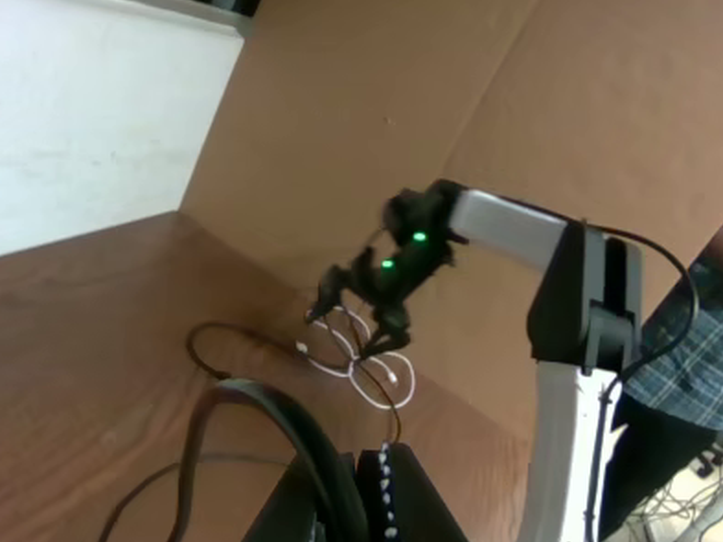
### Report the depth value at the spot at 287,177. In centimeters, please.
108.5 cm

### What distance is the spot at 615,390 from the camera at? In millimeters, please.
553 mm

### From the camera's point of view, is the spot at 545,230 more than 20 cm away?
yes

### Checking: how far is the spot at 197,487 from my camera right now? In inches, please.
25.4 in

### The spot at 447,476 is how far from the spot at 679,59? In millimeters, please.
689 mm

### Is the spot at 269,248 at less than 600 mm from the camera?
no

